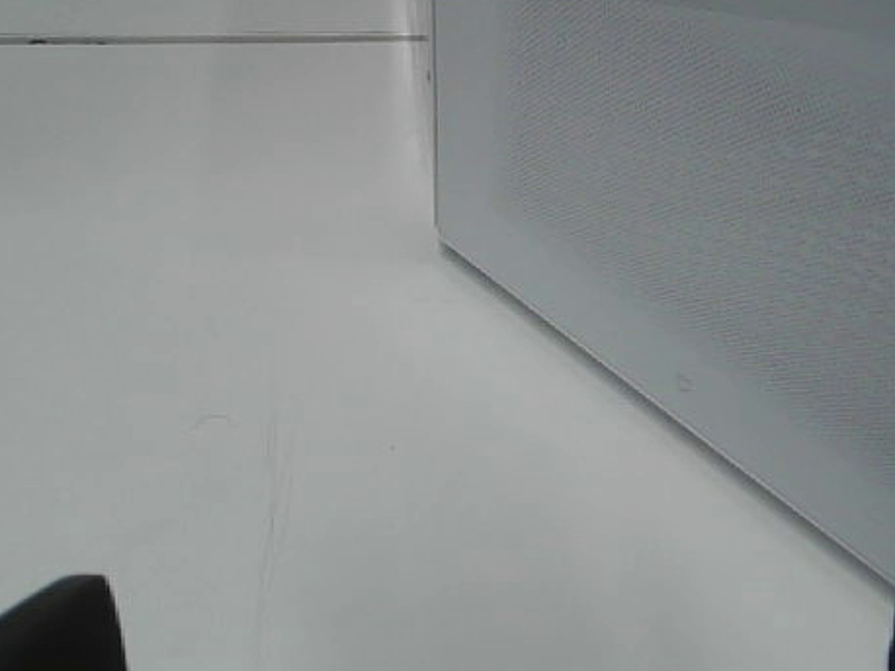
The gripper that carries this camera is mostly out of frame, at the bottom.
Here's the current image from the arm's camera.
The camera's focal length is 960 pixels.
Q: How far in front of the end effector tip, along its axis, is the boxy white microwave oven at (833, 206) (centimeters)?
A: 22.5 centimeters forward.
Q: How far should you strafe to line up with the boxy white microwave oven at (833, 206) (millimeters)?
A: I'd say 109 millimeters to the right.
